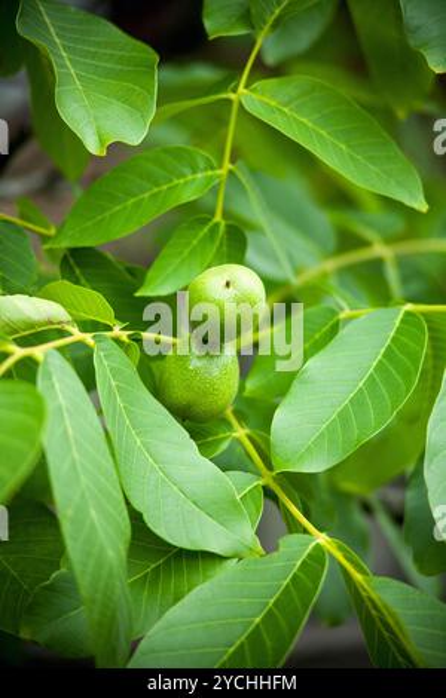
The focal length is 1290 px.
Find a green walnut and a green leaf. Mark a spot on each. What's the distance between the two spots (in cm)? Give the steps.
Green walnut: pixel (198, 385), depth ≈ 61.9 cm
Green leaf: pixel (86, 507), depth ≈ 52.0 cm
Gap across the image ≈ 6.3 cm
Depth gap = 61.9 - 52.0 = 9.9 cm
Total distance = √(gap across the image² + depth gap²) = √(6.3² + 9.9²) = 11.7 cm
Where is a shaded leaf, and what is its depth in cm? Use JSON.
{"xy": [136, 195], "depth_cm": 68.3}
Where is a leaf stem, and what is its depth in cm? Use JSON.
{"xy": [318, 536], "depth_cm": 59.9}
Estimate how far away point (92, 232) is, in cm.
67.9
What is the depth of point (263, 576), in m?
0.569
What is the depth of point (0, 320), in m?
0.591
